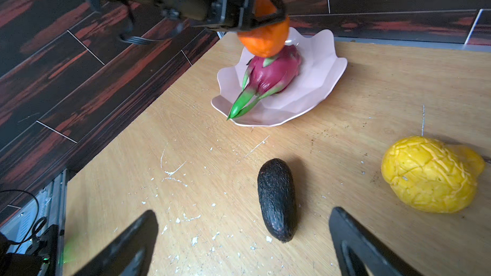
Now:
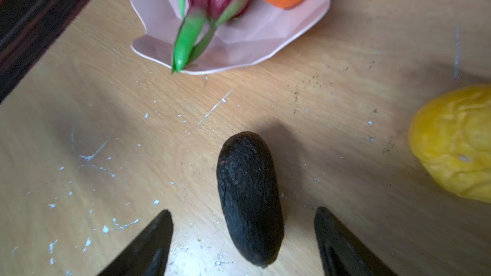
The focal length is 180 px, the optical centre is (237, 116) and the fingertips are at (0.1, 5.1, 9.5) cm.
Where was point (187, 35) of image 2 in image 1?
[241, 101]
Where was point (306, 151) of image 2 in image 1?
[317, 178]
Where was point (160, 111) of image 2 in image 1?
[220, 146]
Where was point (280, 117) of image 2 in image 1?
[301, 154]
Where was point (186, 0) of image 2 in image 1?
[247, 81]
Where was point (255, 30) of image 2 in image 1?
[287, 101]
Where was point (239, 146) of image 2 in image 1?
[272, 164]
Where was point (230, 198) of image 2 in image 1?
[265, 193]
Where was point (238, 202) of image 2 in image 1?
[269, 196]
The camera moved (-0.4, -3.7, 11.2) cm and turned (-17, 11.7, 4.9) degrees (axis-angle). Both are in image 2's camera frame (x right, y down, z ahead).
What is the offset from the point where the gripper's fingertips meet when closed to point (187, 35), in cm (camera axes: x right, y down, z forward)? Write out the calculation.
Same point in image 1: (241, 101)
Lens distortion: small, but non-square pixels can throw off triangulation
Estimated depth: about 17.1 cm
Right of the camera: about -4.8 cm
Down from the camera: about -7.2 cm
Offset = (right, down, depth) - fingertips = (-4.8, -7.2, 17.1) - (0.1, 5.1, 9.5) = (-4.9, -12.3, 7.6) cm
If I closed now, would that point be between the fingertips? no
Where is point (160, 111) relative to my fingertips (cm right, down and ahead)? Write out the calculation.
Same point in image 1: (220, 146)
Lens distortion: small
Corrected for the turn = (220, 146) rotated by (17, -11.7, -4.9) degrees = (182, 95)
Parallax in x = 182 - 160 = 22 px
Pixels from centre = 182 - 237 = -55 px
Depth = (focal length * move right - pixels from centre * move ahead) / parallax = (180 * (-0.4) - (-55) * 11.2) / 22 = (-72 - (-616)) / 22 = 544 / 22 = 24.7 cm
Right of the camera = (x - centre x) * depth / focal length = (160 - 237) * 24.7 / 180 = -10.6 cm
Down from the camera = (y - centre y) * depth / focal length = (111 - 116) * 24.7 / 180 = -0.7 cm
Offset = (right, down, depth) - fingertips = (-10.6, -0.7, 24.7) - (0.1, 5.1, 9.5) = (-10.7, -5.8, 15.2) cm
If I closed now, would that point be between the fingertips? no
